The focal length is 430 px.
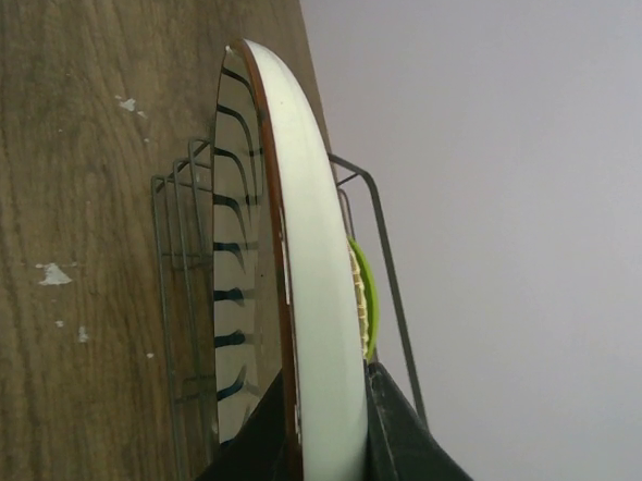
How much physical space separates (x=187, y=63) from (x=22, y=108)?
19.3 centimetres

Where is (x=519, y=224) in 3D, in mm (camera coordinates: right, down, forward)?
(251, -20, 530)

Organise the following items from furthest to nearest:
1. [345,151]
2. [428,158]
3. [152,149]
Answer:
[345,151] → [428,158] → [152,149]

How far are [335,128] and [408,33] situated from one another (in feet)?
0.584

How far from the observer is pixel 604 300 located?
478 mm

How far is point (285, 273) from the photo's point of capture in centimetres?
6.3

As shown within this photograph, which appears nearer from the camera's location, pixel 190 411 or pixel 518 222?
pixel 190 411

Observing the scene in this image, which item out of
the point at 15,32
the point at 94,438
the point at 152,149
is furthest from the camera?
the point at 152,149

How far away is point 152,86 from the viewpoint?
0.391m

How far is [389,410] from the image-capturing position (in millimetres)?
69

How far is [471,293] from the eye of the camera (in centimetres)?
55.9

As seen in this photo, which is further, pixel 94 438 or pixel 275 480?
pixel 94 438

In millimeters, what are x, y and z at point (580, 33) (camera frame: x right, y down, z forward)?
(313, -250, 499)

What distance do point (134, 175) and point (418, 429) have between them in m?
0.342

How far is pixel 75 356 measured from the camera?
0.275 meters

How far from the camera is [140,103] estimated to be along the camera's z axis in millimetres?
375

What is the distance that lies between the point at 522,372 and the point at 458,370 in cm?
8.0

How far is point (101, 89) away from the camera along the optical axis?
1.126ft

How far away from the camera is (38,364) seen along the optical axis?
25.6 cm

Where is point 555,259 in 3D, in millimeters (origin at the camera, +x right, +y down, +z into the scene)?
(284, 23, 507)

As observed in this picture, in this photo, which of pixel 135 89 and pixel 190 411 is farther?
pixel 135 89

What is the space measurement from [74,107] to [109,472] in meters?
0.259

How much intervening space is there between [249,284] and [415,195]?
0.450 metres
